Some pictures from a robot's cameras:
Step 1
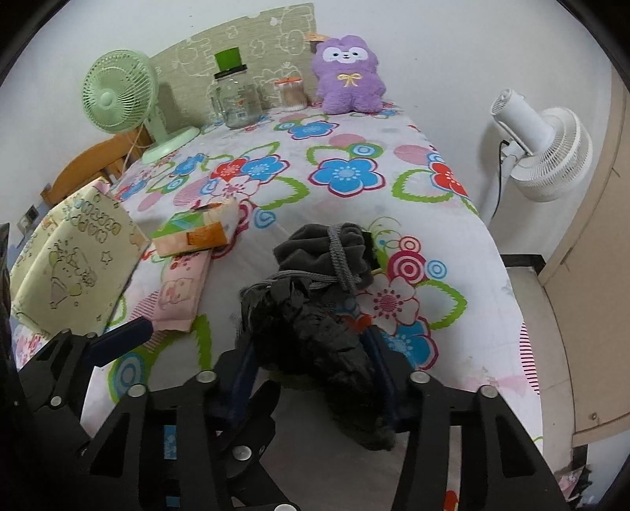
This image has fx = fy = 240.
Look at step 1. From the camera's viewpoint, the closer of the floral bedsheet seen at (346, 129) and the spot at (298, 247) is the spot at (298, 247).
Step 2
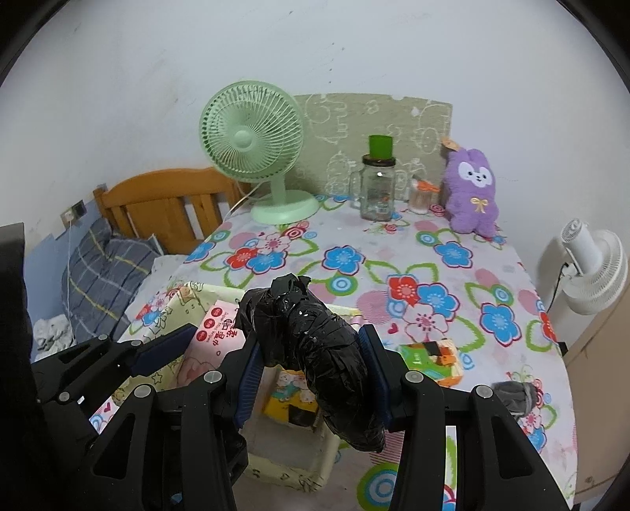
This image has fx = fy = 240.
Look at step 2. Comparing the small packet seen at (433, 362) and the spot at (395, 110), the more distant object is the spot at (395, 110).
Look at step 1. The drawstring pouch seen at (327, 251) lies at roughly 14 cm from the camera.
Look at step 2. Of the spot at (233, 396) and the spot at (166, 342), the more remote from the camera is the spot at (166, 342).
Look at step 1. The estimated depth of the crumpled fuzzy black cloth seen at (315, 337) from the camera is 9 cm.
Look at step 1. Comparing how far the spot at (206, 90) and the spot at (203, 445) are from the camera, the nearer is the spot at (203, 445).
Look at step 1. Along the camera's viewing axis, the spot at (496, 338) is 12 cm out.
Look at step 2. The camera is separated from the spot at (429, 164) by 54 cm.
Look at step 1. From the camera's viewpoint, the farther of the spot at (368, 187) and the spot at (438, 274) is the spot at (368, 187).
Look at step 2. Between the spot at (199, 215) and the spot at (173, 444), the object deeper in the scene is the spot at (199, 215).
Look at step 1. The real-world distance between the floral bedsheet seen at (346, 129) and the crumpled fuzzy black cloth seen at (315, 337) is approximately 36 cm.
